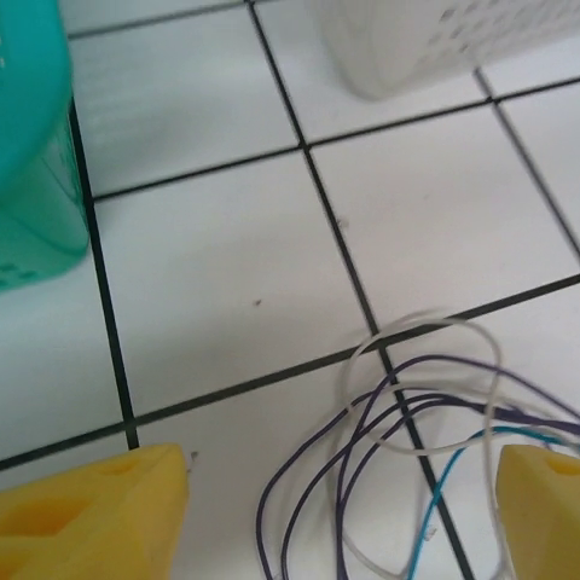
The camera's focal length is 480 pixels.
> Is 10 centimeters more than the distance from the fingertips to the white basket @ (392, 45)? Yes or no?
No
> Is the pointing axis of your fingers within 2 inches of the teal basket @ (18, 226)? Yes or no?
No
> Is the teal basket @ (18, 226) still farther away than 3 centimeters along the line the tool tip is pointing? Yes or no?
Yes
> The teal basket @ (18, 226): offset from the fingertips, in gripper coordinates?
Left by 9.4 centimeters, up by 2.8 centimeters, forward by 6.3 centimeters
